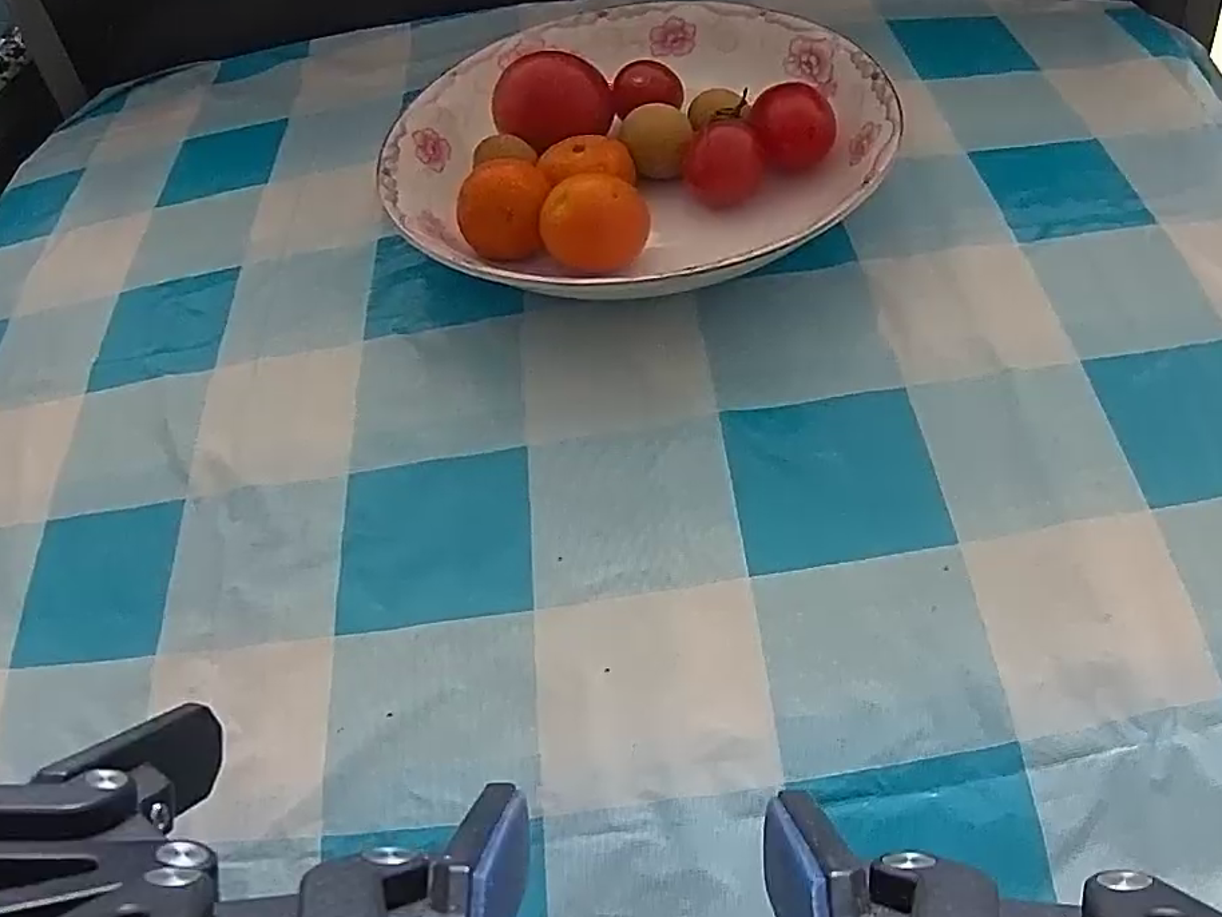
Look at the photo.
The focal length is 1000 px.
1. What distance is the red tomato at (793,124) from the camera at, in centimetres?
about 30.9 centimetres
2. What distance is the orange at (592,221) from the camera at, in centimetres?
about 28.8 centimetres
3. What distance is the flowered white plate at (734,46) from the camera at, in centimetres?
about 35.7 centimetres
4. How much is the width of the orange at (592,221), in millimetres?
about 34 millimetres
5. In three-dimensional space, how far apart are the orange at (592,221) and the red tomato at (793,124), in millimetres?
about 82 millimetres
